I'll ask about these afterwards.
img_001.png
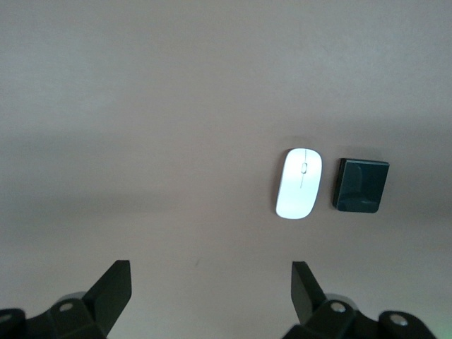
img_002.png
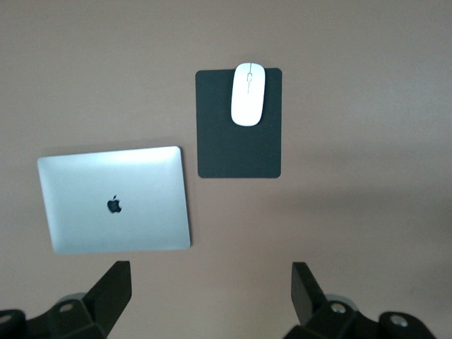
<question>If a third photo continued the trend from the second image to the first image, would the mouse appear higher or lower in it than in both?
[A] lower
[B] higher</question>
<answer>[A]</answer>
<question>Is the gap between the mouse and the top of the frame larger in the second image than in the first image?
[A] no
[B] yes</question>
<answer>[A]</answer>
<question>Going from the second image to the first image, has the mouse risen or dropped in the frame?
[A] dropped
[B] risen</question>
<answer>[A]</answer>
